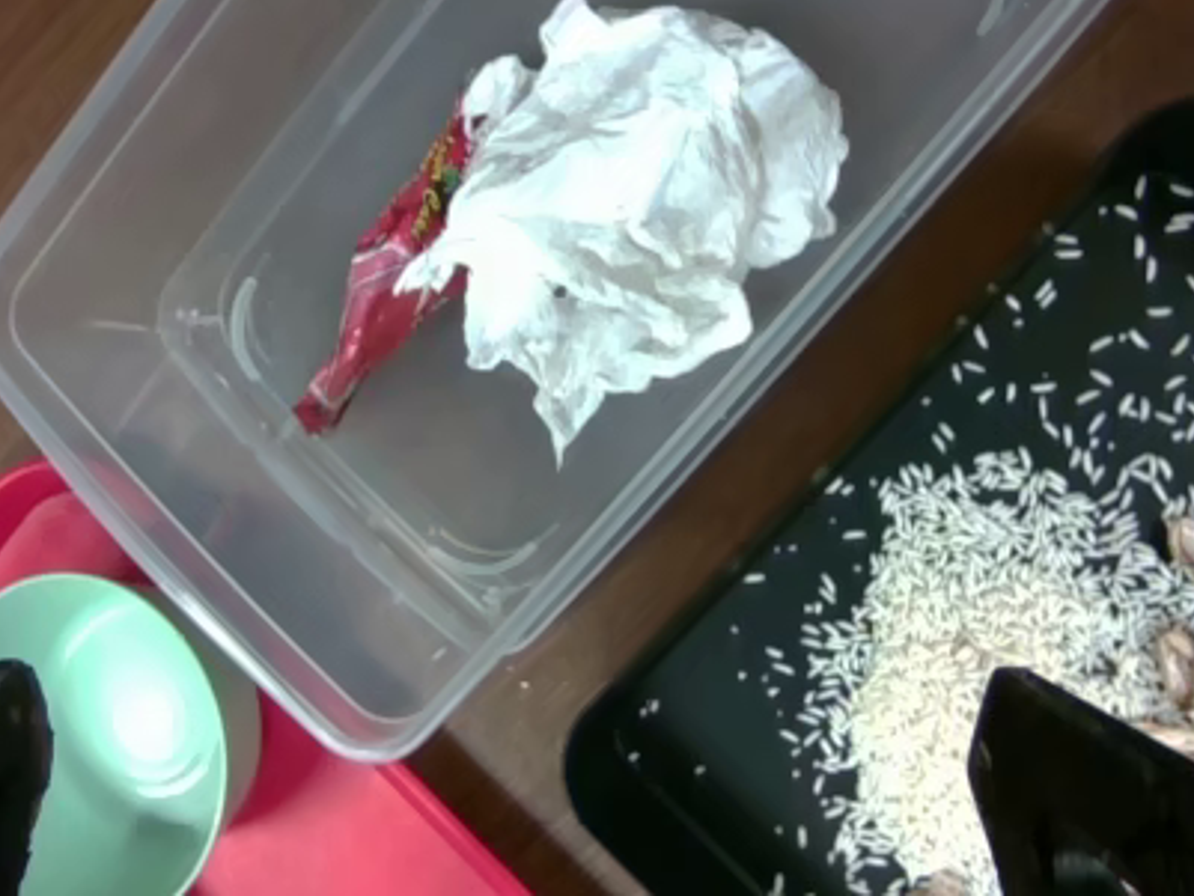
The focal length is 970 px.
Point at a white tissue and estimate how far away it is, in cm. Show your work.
Location: (647, 186)
Opposite edges: (468, 340), (780, 46)
Size in pixels = √((780 − 468)² + (340 − 46)²) = 429 px
Physical size ≈ 13.0 cm
Distance from the camera = focal length × physical size / size in pixels = 970 × 13.0 / 429 = 29.4 cm
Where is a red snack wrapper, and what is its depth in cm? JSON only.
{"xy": [382, 317], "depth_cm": 32.9}
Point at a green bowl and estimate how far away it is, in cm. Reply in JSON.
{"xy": [138, 781], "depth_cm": 34.8}
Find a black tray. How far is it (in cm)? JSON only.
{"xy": [692, 796], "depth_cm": 31.3}
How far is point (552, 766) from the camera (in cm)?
32.6
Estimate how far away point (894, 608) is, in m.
0.299
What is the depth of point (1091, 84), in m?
0.297
